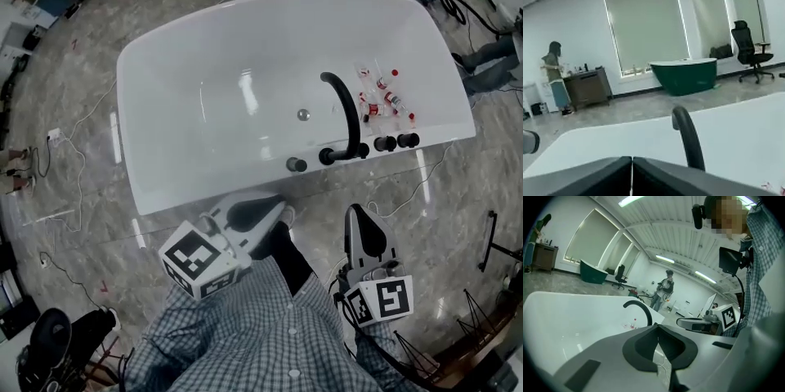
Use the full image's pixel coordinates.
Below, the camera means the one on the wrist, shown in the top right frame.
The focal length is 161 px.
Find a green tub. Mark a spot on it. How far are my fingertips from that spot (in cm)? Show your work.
Where the fingertips would meet: at (621, 152), depth ~ 10.7 cm
Green tub: at (684, 73), depth ~ 274.3 cm
Ahead = object depth - fingertip depth = 274.3 - 10.7 = 263.6 cm
Right of the fingertips ~ 92.2 cm
Down from the fingertips ~ -10.3 cm
Distance = sqrt(ahead**2 + right**2 + down**2) = sqrt(263.6**2 + 92.2**2 + (-10.3)**2) = 279.4 cm
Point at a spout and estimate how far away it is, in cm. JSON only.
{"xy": [688, 134], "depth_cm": 22.4}
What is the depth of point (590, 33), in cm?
348.1
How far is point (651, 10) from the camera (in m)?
3.30
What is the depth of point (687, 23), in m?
3.26
